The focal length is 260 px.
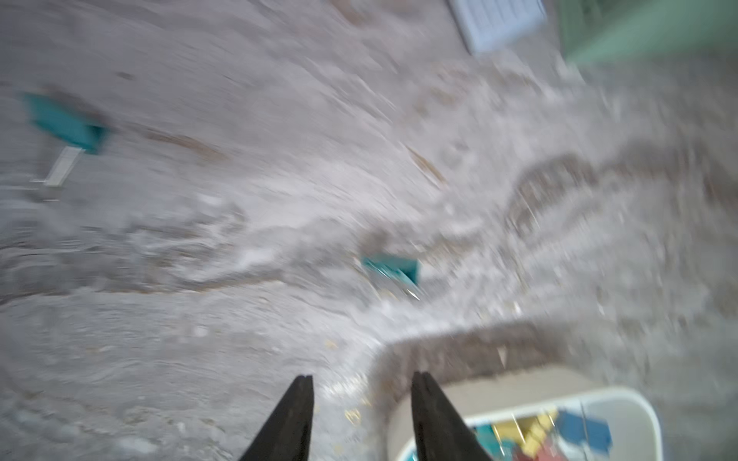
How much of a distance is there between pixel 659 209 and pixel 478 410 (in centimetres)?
30.1

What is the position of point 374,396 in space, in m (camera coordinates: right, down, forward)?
(0.012, 0.152, 0.261)

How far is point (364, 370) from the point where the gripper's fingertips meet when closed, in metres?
0.180

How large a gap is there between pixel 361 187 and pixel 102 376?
0.936 feet

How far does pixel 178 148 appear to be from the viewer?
0.762ft

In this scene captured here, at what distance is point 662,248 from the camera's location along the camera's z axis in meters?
0.295

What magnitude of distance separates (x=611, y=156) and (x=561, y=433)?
27.7cm

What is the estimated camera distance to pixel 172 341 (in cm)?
23.7

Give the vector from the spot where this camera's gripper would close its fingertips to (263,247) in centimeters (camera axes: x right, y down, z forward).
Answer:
(-9.3, -4.0, 14.8)

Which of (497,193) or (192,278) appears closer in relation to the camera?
(192,278)

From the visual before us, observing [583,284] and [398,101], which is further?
[583,284]

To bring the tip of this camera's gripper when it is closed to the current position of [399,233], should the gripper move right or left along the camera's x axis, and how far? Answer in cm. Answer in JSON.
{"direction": "right", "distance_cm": 3.6}

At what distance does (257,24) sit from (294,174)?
130 mm

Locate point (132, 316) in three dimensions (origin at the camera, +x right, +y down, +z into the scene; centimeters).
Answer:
(-20.8, 6.8, 23.3)

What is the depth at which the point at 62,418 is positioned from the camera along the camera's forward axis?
0.229 metres

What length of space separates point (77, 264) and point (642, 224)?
0.571 meters

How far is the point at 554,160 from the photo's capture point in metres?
0.274

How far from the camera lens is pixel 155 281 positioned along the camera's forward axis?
0.768 feet

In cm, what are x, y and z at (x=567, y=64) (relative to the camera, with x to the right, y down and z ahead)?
(21.6, -16.9, 27.1)

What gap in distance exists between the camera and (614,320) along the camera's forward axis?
0.292 meters

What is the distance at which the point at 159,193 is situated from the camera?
0.760 ft

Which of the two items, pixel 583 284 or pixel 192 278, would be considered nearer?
pixel 192 278

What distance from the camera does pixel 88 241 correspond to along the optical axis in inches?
8.92

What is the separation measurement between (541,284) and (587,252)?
0.064m

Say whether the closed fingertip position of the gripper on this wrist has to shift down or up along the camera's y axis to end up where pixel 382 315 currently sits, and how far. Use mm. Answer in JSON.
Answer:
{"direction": "down", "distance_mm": 24}
